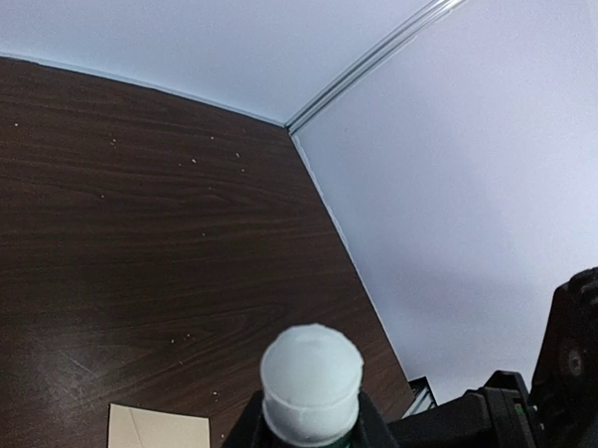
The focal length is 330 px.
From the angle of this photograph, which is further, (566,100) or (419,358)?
(419,358)

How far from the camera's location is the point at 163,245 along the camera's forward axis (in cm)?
39.2

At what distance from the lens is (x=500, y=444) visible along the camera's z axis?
0.291 ft

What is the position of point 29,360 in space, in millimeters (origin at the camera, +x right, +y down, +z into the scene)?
(-240, 118, 213)

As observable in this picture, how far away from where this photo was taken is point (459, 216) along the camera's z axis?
0.627m

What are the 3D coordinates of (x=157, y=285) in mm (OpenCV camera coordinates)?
(-163, 70, 357)

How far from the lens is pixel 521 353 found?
534 mm

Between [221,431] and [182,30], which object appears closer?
[221,431]

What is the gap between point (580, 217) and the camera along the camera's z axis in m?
0.473

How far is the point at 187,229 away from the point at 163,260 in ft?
0.215

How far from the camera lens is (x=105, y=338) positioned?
0.281 meters

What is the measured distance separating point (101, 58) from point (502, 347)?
917 millimetres

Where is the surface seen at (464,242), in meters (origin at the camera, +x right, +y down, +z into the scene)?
(0.334, 0.037, 0.620)

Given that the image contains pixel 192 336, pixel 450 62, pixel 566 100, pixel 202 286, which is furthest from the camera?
pixel 450 62

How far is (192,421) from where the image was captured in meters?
0.295

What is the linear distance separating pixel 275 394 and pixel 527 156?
0.679m

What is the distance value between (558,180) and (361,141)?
17.74 inches

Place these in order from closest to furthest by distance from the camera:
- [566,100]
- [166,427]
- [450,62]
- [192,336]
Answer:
[166,427] < [192,336] < [566,100] < [450,62]

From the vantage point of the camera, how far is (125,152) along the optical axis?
1.370 ft

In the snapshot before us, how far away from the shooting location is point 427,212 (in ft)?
2.199

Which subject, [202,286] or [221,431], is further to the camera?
[202,286]

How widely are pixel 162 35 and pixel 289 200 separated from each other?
0.390 metres

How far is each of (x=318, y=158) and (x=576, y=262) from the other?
0.642 meters
